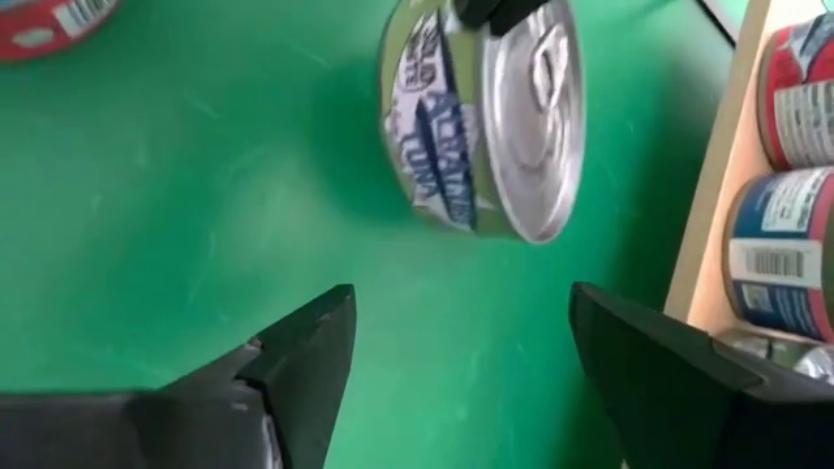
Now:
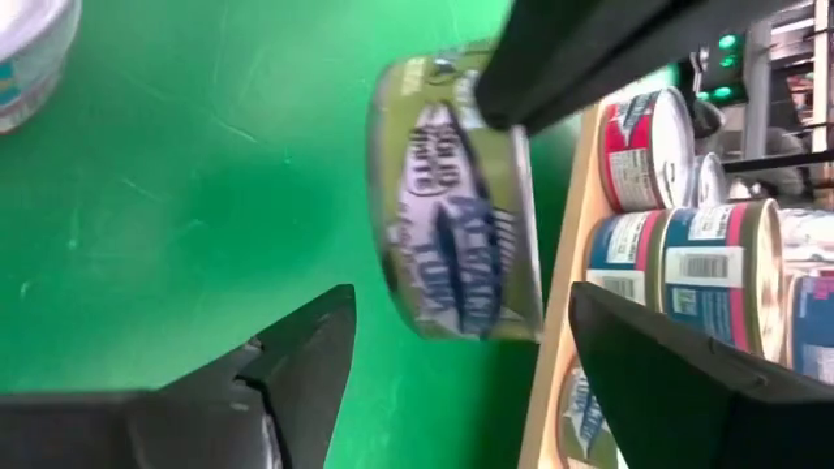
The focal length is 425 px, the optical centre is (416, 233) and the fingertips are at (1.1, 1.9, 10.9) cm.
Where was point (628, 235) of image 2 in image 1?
[798, 195]
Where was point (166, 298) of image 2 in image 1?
[231, 229]
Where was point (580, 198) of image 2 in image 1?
[726, 149]
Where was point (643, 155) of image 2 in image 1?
[829, 90]
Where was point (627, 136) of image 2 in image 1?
[805, 66]
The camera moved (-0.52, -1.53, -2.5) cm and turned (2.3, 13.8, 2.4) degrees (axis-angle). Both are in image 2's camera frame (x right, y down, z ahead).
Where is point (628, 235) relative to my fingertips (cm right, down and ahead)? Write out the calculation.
Same point in image 1: (798, 195)
Lens distortion: small
With the camera's turn undone = (798, 195) rotated by (-2.3, -13.8, -2.4) degrees = (641, 205)
Shift in y = 205 - 235 = -30 px
Pixels from centre = 205 - 233 = -28 px
Depth = (focal length * move down - pixels from centre * move ahead) / shift = (425 * (-1.53) - (-28) * (-2.5)) / (-30) = (-650.25 - 70) / (-30) = -720.25 / (-30) = 24.0 cm
Right of the camera = (x - centre x) * depth / focal length = (628 - 416) * 24.0 / 425 = 12.0 cm
Down from the camera = (y - centre y) * depth / focal length = (235 - 233) * 24.0 / 425 = 0.1 cm
From the fingertips = (right, down, depth) - fingertips = (12.0, 0.1, 24.0) - (1.1, 1.9, 10.9) = (10.9, -1.8, 13.1) cm
Between the fingers? no
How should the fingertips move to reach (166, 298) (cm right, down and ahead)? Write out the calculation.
Same point in image 1: (231, 229)
Lens distortion: small
With the camera's turn undone = (231, 229) rotated by (-2.3, -13.8, -2.4) degrees = (92, 258)
Shift in x = 92 - 166 = -74 px
Pixels from centre = 92 - 416 = -324 px
Depth = (focal length * move right - pixels from centre * move ahead) / shift = (425 * (-0.52) - (-324) * (-2.5)) / (-74) = (-221 - 810) / (-74) = -1031 / (-74) = 13.9 cm
Right of the camera = (x - centre x) * depth / focal length = (166 - 416) * 13.9 / 425 = -8.2 cm
Down from the camera = (y - centre y) * depth / focal length = (298 - 233) * 13.9 / 425 = 2.1 cm
From the fingertips = (right, down, depth) - fingertips = (-8.2, 2.1, 13.9) - (1.1, 1.9, 10.9) = (-9.3, 0.2, 3.0) cm
Between the fingers? no
